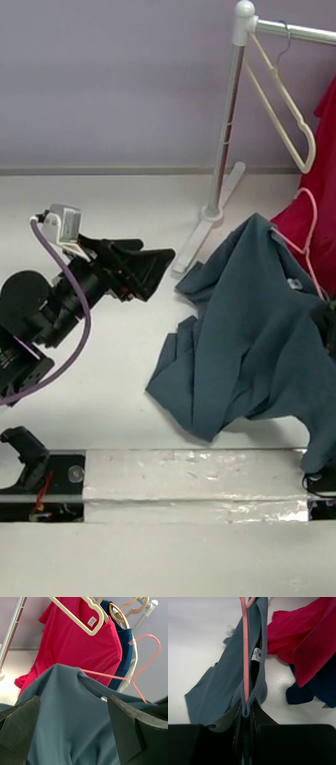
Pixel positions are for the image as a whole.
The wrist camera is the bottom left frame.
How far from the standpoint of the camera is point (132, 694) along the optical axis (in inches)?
30.48

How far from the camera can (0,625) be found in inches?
22.88

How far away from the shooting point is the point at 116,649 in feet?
1.439

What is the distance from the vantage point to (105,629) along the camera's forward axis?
0.451 meters

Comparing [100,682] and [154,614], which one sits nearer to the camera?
[100,682]

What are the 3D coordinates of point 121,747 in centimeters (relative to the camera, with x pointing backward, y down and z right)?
(-10.6, 5.2, 2.9)

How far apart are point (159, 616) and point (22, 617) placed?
61.0 cm

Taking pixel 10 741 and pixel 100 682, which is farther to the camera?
pixel 100 682

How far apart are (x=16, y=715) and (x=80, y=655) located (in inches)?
18.18

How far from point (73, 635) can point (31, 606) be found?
256mm

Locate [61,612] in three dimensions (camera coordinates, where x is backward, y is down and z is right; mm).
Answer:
(-584, -292, -99)

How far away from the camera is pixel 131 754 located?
0.086m

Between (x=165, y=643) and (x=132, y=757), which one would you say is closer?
(x=132, y=757)

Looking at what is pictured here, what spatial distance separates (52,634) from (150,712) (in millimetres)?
514

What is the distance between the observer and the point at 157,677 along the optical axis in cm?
66.8

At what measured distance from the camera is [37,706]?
139 millimetres

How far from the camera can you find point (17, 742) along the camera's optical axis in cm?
9.4

